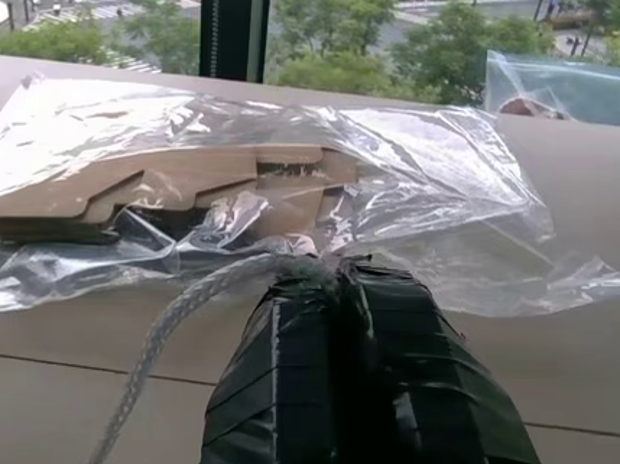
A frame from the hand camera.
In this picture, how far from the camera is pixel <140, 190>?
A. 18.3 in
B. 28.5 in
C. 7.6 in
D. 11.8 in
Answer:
D
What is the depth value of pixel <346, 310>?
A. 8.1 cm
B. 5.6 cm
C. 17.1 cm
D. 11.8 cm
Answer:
A
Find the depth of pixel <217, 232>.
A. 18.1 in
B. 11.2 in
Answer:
B
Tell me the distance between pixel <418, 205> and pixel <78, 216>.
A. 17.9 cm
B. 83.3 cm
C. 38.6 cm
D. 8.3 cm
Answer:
A
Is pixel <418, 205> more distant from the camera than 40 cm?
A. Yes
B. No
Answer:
B
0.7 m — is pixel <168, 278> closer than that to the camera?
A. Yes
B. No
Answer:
A
